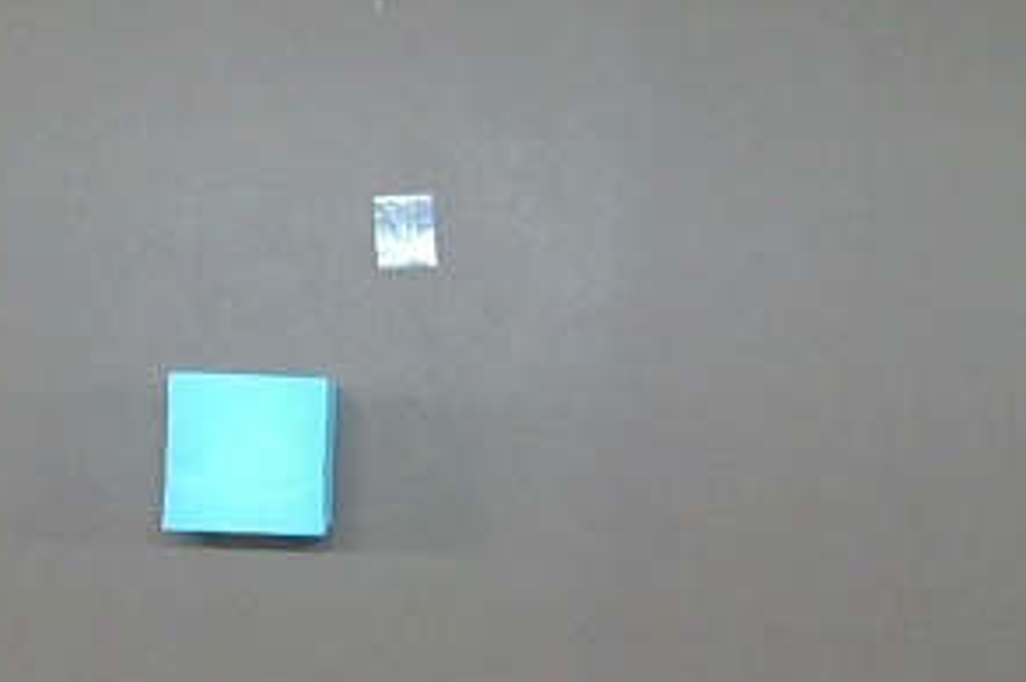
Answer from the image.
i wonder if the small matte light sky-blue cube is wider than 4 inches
nope
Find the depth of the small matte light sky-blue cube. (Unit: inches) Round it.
20 inches
